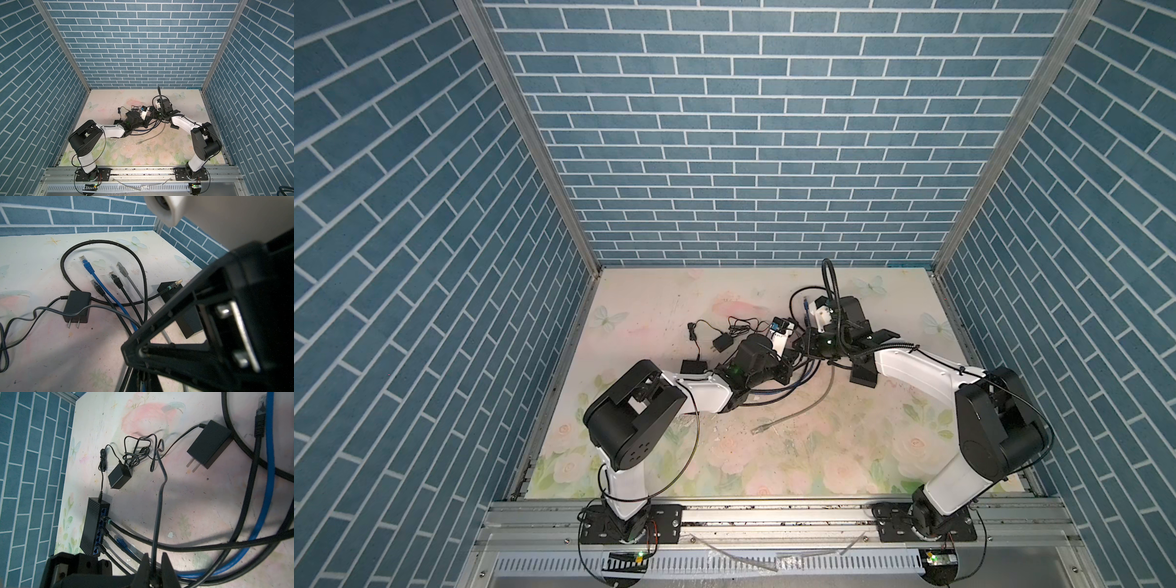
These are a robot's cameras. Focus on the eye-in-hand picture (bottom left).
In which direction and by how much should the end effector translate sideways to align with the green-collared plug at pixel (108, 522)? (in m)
Best guess: 0.108 m to the left.
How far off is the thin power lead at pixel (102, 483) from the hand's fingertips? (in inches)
It's 10.9 in.
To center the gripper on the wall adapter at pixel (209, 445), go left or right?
The answer is right.
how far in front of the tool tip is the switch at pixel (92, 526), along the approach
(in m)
The switch at pixel (92, 526): 0.180 m.
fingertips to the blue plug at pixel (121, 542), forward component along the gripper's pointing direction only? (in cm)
About 12.9 cm.
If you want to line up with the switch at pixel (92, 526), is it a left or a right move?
Looks like left.
